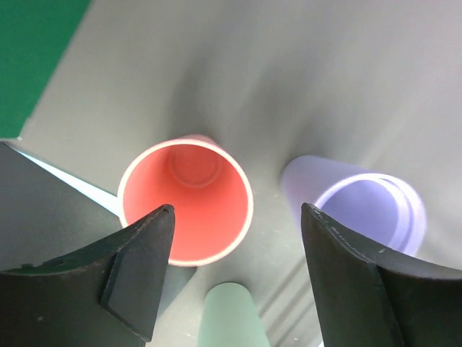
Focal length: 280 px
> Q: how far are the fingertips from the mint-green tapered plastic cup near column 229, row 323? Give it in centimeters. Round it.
Right now, the mint-green tapered plastic cup near column 229, row 323 is 18 cm from the gripper tips.
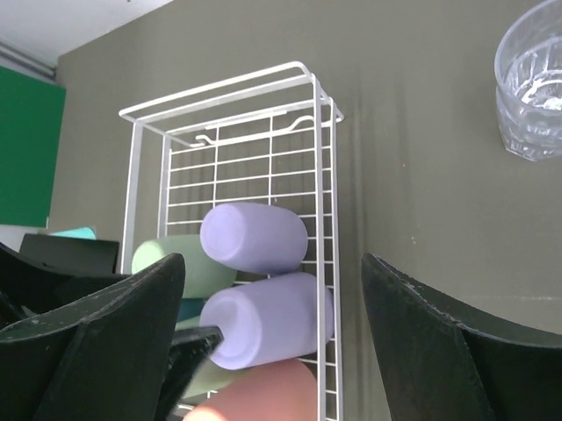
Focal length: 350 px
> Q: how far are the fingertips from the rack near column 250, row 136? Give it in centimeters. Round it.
Right now, the rack is 37 cm from the gripper tips.
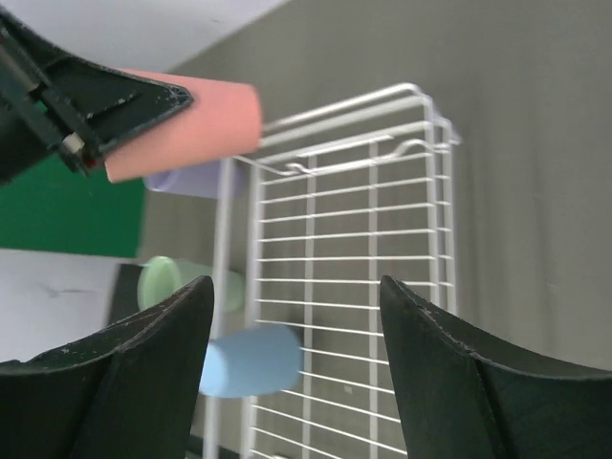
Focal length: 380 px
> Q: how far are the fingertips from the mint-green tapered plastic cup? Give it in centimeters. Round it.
Right now, the mint-green tapered plastic cup is 42 cm from the gripper tips.
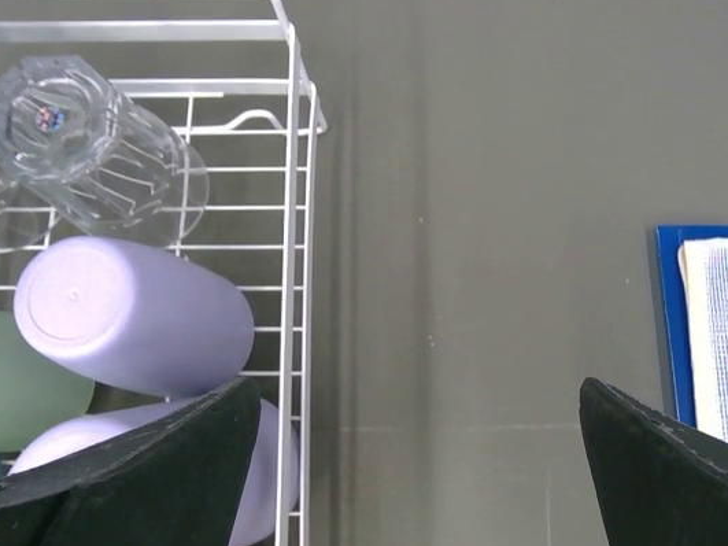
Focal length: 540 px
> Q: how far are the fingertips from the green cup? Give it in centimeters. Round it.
Right now, the green cup is 24 cm from the gripper tips.
